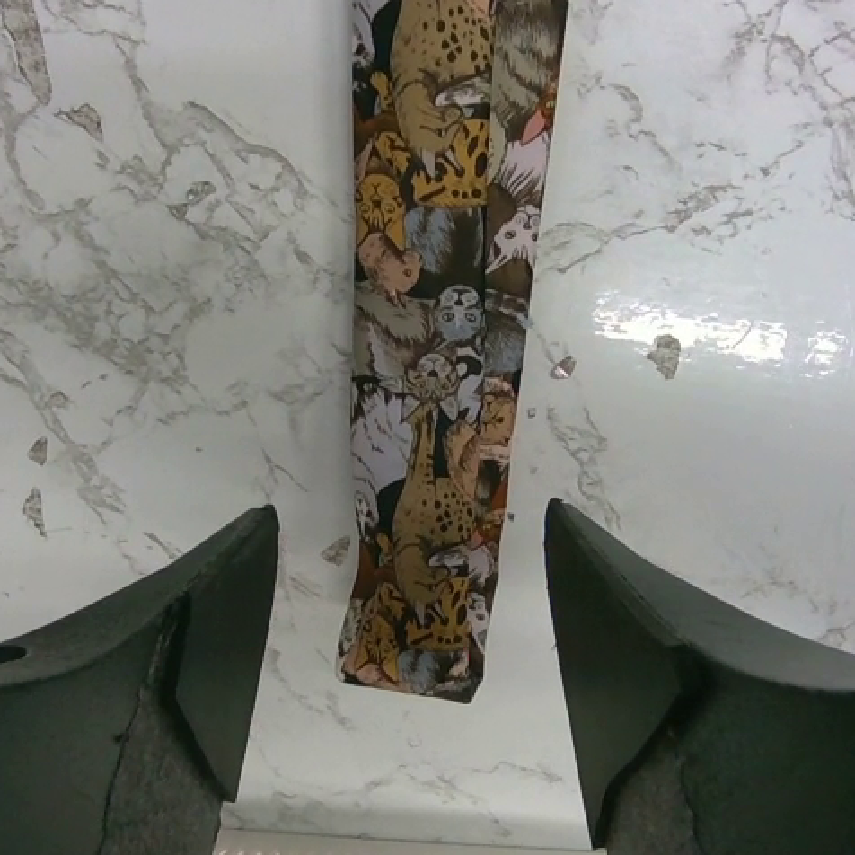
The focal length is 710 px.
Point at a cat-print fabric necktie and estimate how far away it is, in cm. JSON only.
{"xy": [455, 76], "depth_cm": 14.4}
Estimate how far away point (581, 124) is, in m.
0.156
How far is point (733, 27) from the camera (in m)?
0.146
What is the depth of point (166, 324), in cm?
18.3
